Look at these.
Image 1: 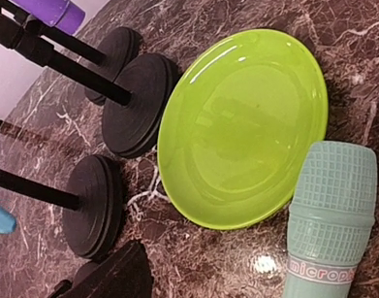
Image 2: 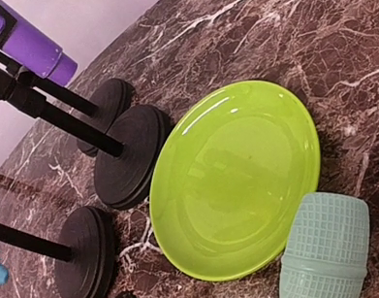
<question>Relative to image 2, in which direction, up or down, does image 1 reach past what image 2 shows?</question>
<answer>down</answer>
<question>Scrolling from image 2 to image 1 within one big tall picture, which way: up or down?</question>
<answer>down</answer>
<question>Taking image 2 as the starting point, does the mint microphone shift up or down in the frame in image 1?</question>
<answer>up</answer>
